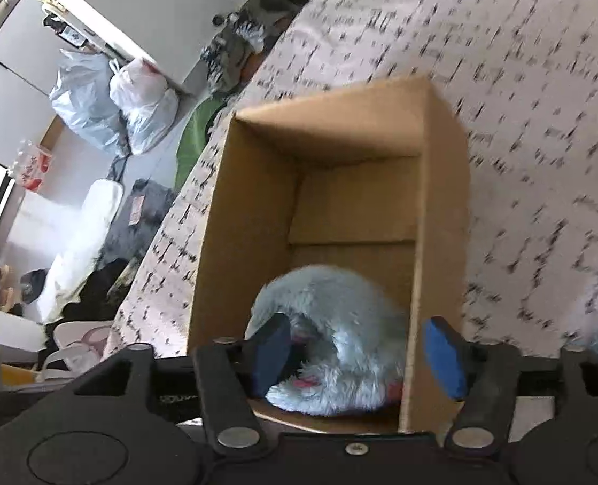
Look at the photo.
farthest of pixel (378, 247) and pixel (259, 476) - pixel (378, 247)
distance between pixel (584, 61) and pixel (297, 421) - 34.1 cm
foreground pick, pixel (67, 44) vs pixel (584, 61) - pixel (584, 61)
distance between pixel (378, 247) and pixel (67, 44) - 159.8 cm
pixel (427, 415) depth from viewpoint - 17.9 cm
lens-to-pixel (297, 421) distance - 19.9 cm
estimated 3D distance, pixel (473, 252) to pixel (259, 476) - 24.5 cm
